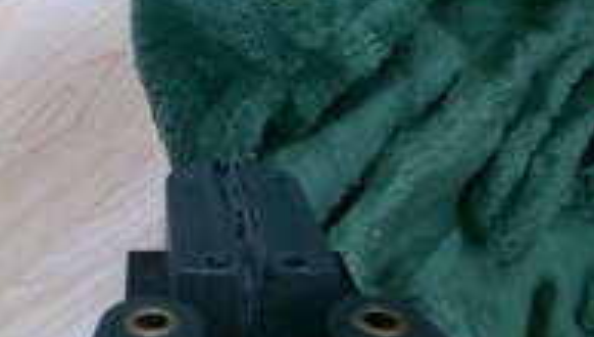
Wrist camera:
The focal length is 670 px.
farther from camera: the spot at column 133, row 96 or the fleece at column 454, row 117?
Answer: spot at column 133, row 96
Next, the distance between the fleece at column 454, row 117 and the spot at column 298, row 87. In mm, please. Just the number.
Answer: 52
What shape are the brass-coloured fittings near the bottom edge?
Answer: They are round rings with a dark hole in the middle.
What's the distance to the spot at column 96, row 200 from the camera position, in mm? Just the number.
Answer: 251
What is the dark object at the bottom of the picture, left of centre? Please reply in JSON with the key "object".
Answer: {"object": "robot gripper"}
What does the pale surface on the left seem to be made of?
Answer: It seems to be made of light wood, or something with a wood-grain finish.
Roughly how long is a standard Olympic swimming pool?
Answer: 50 metres
